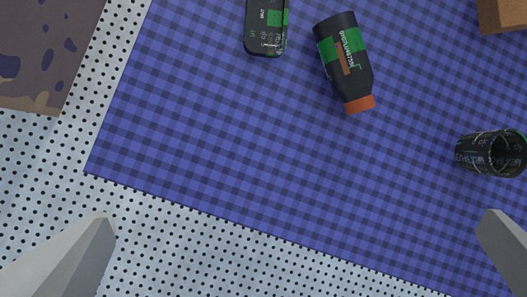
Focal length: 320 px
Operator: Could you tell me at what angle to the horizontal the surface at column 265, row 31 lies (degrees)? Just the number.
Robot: 0
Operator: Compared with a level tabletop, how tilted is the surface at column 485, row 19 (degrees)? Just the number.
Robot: 90
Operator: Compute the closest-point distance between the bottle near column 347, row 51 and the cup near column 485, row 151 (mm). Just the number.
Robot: 124
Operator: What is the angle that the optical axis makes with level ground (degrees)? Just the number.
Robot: 79
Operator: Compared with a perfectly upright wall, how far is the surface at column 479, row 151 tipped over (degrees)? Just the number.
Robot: 2
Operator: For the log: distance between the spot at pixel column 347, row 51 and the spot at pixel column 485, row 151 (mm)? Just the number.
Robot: 183
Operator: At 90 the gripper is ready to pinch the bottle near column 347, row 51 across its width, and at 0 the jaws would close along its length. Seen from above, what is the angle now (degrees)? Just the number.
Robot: 72
